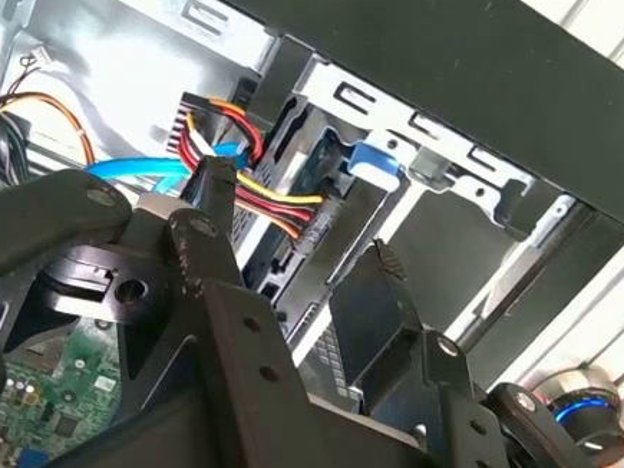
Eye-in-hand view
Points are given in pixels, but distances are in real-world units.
Measured point to point, the point at column 350, row 214 and the point at column 221, row 15 are 81 mm apart.
From the lens, the point at column 350, row 214 is about 202 mm away.
The scene depth at the point at column 56, row 274 is 94 mm.
The range from the camera to the point at column 442, row 438 is 87 mm.
In the depth comparison of the point at column 221, row 15 and the point at column 244, row 461, the closer one is the point at column 244, row 461.
